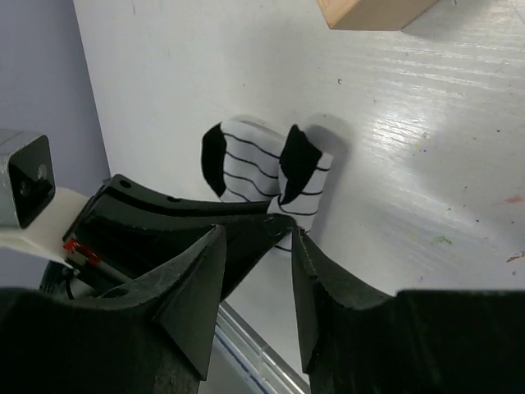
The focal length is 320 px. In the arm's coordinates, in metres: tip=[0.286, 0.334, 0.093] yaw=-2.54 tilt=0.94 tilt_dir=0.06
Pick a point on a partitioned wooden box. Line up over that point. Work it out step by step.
Partitioned wooden box: pixel (343, 14)
Going straight down, the gripper lands at: (360, 188)
Offset right in the image: about 0.019 m (measured in the arm's xy plane; from this camera angle, the point appears left of the landing spot)
Offset up in the image: about 0.090 m
Image right, in the arm's axes = (cos(yaw), sin(yaw)) = (cos(-2.54), sin(-2.54)) = (-0.824, -0.566)
Image up, in the arm's axes = (-sin(yaw), cos(yaw)) = (0.566, -0.824)
Move = offset right * image right + offset up * image up = 0.019 * (-0.824, -0.566) + 0.090 * (0.566, -0.824) = (0.035, -0.085) m
Goal = tip + move = (0.286, 0.334) + (0.035, -0.085) = (0.321, 0.249) m
Distance to move = sqrt(0.035^2 + (-0.085)^2) = 0.092 m
Lined up already (within 0.02 m)? 0.092 >= 0.02, so no
